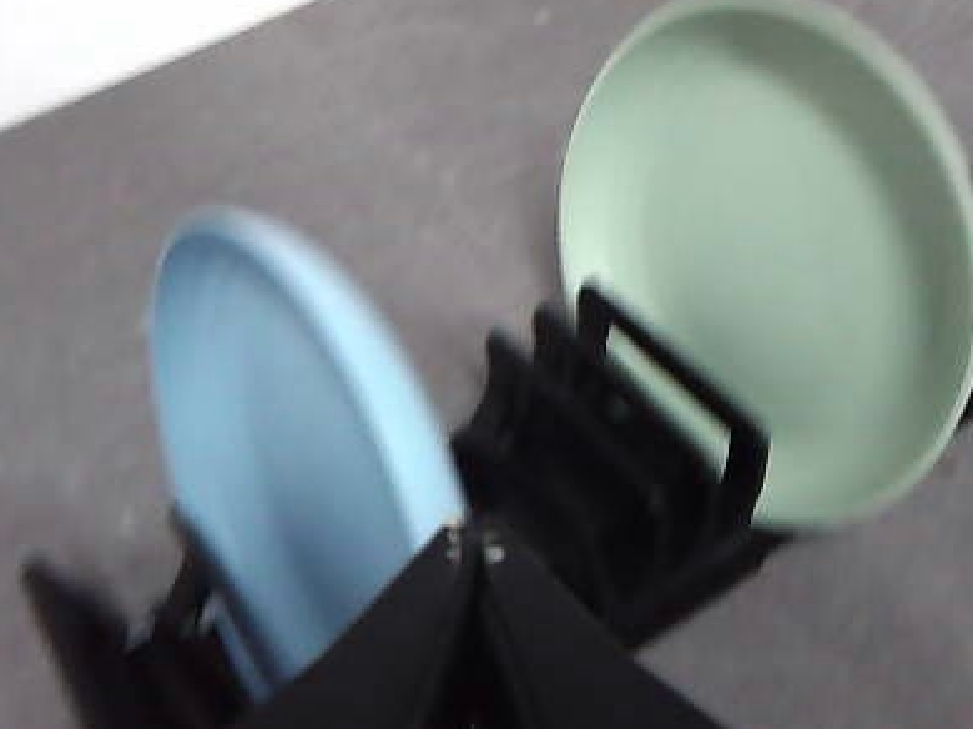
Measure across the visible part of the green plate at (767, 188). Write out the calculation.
Real size ≈ 19.1 cm
Opposite edges: (622, 43), (952, 428)
Apparent size = √((952 − 622)² + (428 − 43)²) = 507 px
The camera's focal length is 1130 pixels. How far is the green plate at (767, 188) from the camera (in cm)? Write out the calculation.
Distance = focal length × real size / apparent size = 1130 × 19.1 / 507 = 42.6 cm
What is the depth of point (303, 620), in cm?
42.3
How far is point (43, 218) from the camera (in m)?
0.661
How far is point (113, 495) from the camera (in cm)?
51.4
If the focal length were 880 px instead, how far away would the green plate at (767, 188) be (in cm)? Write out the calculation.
Distance = focal length × real size / apparent size = 880 × 19.1 / 507 = 33.2 cm
